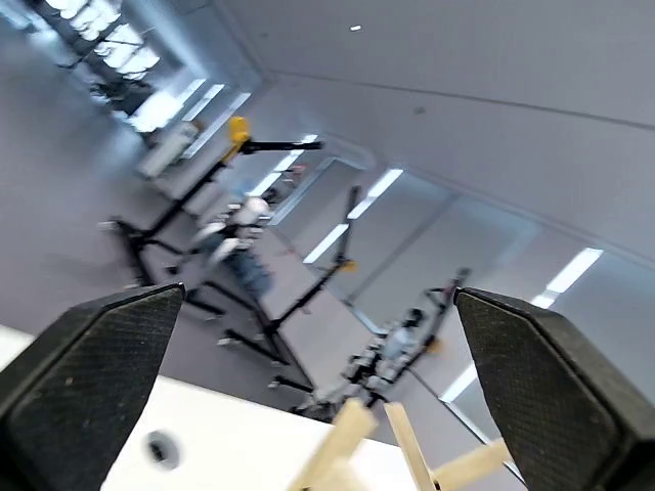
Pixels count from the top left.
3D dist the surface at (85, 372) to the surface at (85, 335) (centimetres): 0.7
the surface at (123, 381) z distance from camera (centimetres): 7.3
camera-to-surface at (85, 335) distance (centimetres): 6.1
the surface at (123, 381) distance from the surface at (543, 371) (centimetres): 9.1
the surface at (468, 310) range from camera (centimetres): 9.5
